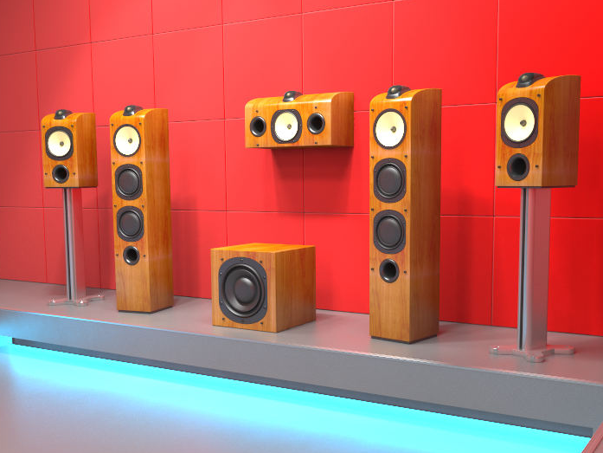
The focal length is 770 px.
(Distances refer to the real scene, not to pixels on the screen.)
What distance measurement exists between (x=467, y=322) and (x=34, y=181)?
3.04m

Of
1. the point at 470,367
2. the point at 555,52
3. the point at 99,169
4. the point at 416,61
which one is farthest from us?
the point at 99,169

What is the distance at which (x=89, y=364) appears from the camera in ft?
12.7

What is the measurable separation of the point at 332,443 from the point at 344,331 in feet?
2.58

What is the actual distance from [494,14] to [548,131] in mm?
862

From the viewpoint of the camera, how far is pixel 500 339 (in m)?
3.21

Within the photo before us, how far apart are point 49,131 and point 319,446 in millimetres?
2407

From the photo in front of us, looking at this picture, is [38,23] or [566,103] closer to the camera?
[566,103]

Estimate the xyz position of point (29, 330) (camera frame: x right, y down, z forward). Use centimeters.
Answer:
(-142, 54, 398)

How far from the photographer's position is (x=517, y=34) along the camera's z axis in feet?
11.0

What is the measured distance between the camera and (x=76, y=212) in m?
4.23

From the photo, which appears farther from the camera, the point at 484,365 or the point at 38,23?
the point at 38,23

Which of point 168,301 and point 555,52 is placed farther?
point 168,301

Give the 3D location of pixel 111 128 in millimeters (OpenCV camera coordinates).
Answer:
(-957, -490, 3885)

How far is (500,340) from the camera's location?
3177 millimetres

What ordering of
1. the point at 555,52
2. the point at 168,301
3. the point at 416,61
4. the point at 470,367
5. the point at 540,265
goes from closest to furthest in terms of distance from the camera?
the point at 470,367 → the point at 540,265 → the point at 555,52 → the point at 416,61 → the point at 168,301

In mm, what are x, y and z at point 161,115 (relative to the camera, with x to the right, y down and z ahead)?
(-717, -564, 3958)

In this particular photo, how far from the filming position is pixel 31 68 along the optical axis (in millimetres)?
4997

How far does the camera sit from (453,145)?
3.54 metres

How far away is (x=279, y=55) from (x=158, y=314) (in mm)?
1462

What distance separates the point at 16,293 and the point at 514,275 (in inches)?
116

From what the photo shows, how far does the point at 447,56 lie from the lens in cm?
353

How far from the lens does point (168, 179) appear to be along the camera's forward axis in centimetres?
403
